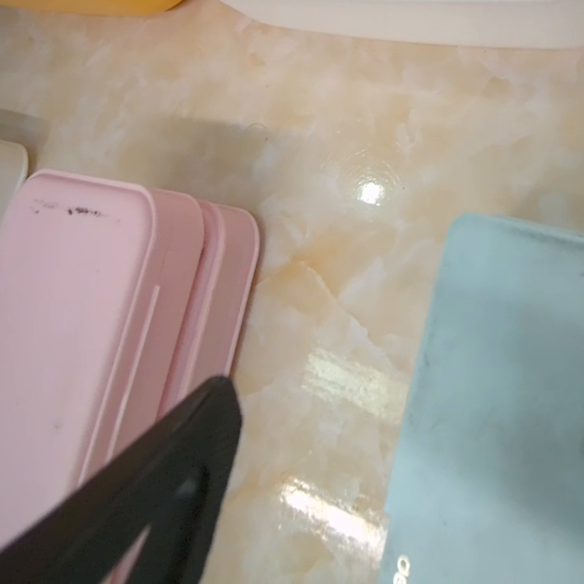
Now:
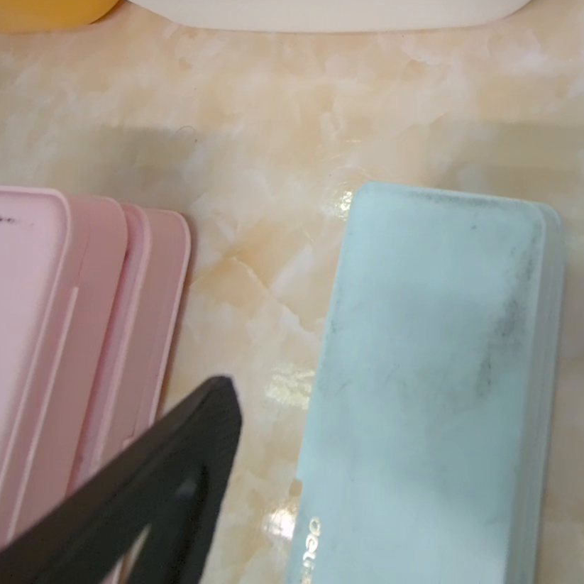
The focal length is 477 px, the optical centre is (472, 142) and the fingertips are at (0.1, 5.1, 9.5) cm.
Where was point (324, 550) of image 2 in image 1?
out of view
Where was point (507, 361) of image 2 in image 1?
out of view
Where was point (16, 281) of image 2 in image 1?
[102, 275]
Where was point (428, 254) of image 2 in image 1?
[530, 297]
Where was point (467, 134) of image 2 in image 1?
[551, 160]
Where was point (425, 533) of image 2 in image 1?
out of view
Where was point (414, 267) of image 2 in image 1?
[515, 310]
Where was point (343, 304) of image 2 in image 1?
[437, 338]
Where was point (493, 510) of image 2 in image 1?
out of view
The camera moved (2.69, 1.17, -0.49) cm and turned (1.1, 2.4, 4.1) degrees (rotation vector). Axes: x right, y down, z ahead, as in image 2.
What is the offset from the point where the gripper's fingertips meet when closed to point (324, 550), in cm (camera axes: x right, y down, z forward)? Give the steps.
Same point in image 1: out of view, so can't triangulate
Estimated depth ≈ 12.7 cm
Right of the camera ≈ -3.9 cm
Down from the camera ≈ 10.1 cm
From the fingertips = (right, down, depth) - fingertips = (-3.9, 10.1, 12.7) - (0.1, 5.1, 9.5) = (-4.0, 5.0, 3.2) cm
Between the fingers? no
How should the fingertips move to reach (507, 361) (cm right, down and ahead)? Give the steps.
Same point in image 1: out of view, so can't triangulate
Estimated depth ≈ 12.5 cm
Right of the camera ≈ 0.9 cm
Down from the camera ≈ 5.4 cm
From the fingertips = (right, down, depth) - fingertips = (0.9, 5.4, 12.5) - (0.1, 5.1, 9.5) = (0.8, 0.3, 3.0) cm
Between the fingers? no
